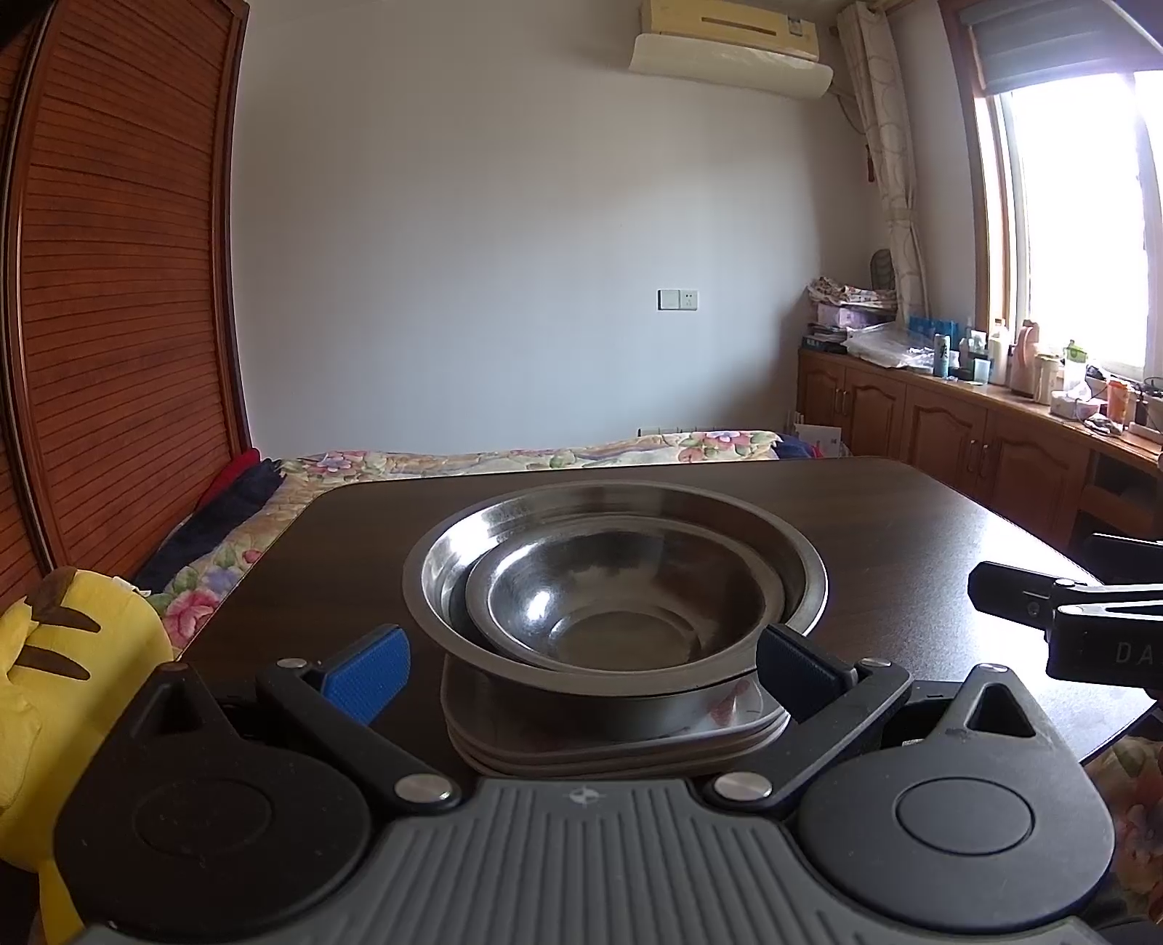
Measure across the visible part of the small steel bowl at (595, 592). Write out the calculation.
Real size ≈ 13.7 cm
Edge pixels: (466, 593), (783, 593)
Apparent size = 783 - 466 = 317 px
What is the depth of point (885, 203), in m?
1.719
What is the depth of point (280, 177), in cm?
165.0
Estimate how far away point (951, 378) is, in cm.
145.5
